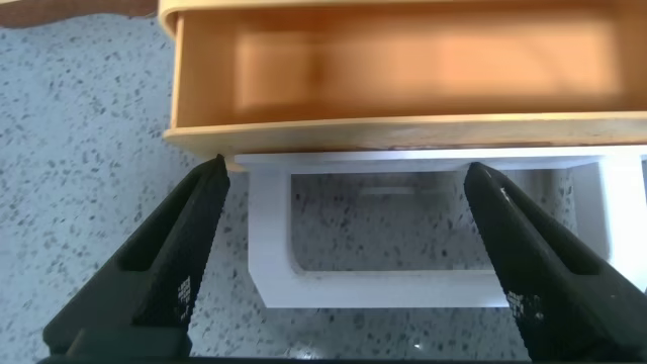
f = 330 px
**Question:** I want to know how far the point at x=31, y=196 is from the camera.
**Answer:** That's 6.8 in.

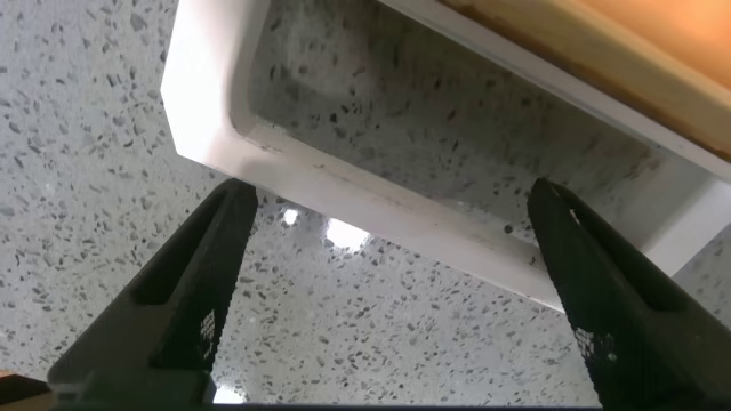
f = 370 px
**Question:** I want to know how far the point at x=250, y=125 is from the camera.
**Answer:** That's 3.9 in.

